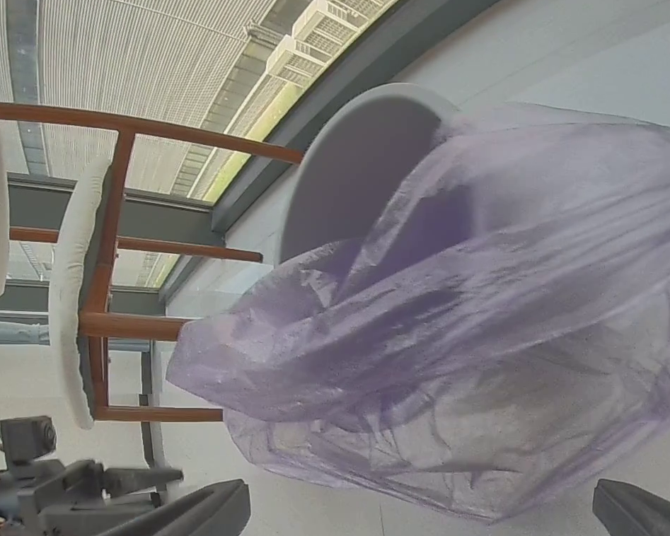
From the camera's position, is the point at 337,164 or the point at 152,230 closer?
the point at 337,164

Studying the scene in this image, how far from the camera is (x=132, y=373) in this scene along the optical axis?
3047 mm

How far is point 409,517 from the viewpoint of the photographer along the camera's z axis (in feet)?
1.53

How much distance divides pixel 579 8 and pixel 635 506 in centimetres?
51.7

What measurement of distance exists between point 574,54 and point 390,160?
29.0 centimetres

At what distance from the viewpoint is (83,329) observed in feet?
1.22

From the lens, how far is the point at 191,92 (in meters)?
0.85

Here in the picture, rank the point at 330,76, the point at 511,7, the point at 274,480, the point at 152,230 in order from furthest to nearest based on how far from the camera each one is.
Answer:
the point at 152,230 > the point at 274,480 > the point at 330,76 > the point at 511,7

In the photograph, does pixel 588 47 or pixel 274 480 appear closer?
pixel 588 47

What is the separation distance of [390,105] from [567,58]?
29.8 cm

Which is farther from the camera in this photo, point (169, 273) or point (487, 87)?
point (169, 273)

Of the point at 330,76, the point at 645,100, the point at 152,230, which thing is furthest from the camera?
the point at 152,230

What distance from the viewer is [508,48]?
1.381ft

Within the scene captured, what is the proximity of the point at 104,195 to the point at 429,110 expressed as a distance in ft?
1.65

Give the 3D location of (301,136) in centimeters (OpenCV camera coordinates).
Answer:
(-8.0, -28.6, 80.6)

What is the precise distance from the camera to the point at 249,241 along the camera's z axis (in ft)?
3.68

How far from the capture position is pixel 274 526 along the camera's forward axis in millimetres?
864

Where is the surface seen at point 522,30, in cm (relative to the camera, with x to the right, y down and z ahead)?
(22.8, -32.4, 40.3)

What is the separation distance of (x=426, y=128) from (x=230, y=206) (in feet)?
3.37

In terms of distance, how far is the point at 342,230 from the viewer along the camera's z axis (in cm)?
33.5

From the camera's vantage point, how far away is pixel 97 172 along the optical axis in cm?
48.7

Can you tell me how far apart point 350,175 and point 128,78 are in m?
0.76

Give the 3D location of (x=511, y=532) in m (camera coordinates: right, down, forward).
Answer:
(0.195, 0.310, 0.329)
